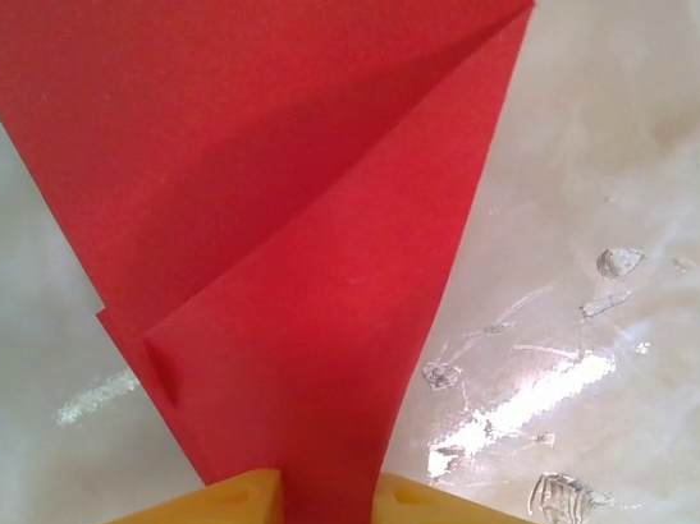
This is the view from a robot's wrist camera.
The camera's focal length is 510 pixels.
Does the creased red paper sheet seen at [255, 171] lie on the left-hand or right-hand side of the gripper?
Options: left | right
left
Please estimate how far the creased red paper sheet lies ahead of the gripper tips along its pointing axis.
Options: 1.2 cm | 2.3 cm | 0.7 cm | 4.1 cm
4.1 cm
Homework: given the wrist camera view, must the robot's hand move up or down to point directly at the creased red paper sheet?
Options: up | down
up
